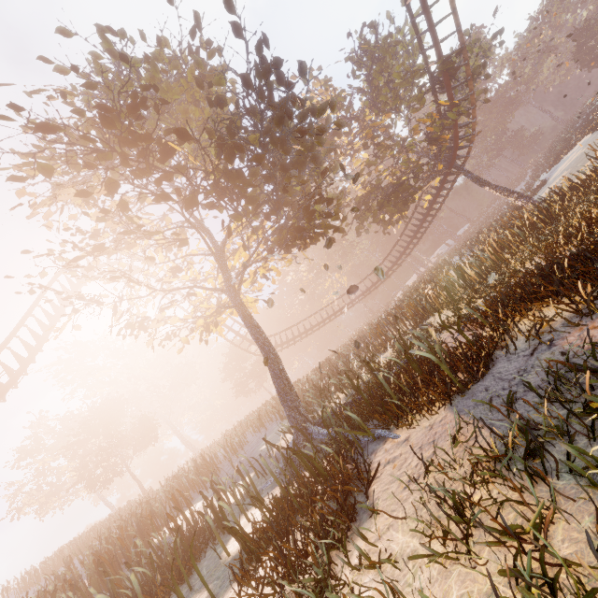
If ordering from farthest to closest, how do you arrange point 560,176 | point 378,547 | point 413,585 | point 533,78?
point 533,78 → point 560,176 → point 378,547 → point 413,585

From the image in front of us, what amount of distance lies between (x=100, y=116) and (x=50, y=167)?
2.01 m

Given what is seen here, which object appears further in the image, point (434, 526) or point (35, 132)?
point (35, 132)

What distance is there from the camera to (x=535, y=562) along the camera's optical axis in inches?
75.9

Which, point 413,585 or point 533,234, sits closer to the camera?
point 413,585

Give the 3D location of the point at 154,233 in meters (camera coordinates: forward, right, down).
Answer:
(8.57, -4.14, -1.89)

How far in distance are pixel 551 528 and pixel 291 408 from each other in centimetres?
703

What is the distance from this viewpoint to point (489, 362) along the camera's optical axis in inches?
186

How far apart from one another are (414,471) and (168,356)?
1928 inches

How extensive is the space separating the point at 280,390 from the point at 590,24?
2657 inches

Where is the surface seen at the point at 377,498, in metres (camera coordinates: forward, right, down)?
(3.90, 1.02, 2.60)

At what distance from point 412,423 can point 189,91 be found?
1307 cm

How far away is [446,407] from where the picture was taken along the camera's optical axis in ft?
15.7

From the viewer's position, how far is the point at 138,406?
42.2m

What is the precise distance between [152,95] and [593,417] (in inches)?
522

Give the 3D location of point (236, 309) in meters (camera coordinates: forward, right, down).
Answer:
(10.16, -2.11, 0.36)

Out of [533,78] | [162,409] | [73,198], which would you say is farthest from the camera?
[533,78]

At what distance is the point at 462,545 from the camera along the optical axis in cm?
242

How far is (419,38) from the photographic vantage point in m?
18.5

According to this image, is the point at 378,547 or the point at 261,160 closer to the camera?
the point at 378,547

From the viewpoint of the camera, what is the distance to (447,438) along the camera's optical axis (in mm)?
3961

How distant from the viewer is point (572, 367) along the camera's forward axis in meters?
3.05

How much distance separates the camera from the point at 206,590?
4.98 m
